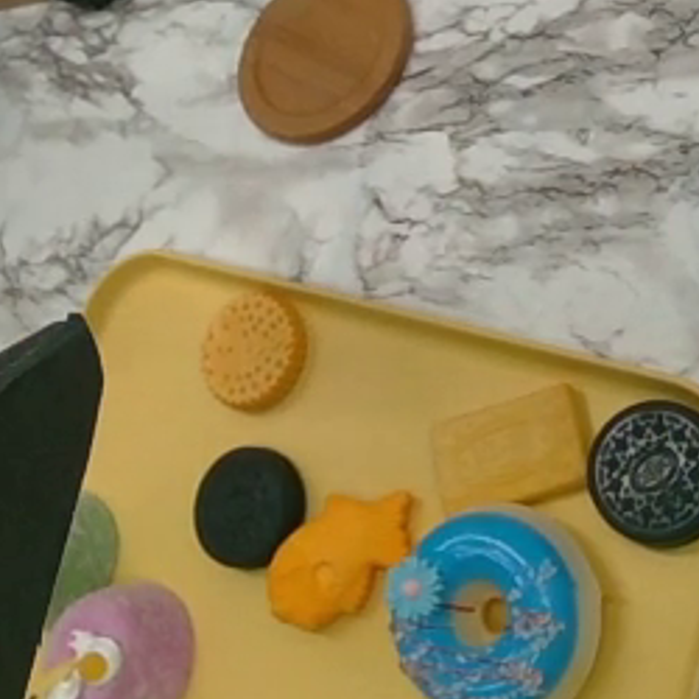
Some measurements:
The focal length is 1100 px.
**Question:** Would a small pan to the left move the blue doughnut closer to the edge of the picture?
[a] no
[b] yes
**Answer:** b

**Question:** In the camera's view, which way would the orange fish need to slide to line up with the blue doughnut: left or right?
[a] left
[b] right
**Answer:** b

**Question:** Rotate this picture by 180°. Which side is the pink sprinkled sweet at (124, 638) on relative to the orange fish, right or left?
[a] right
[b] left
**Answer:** a

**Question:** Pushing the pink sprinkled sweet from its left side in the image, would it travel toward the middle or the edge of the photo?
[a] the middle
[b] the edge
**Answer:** a

